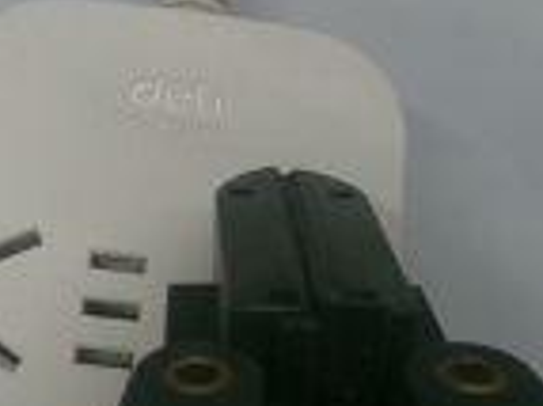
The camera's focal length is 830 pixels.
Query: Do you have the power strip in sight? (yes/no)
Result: Yes
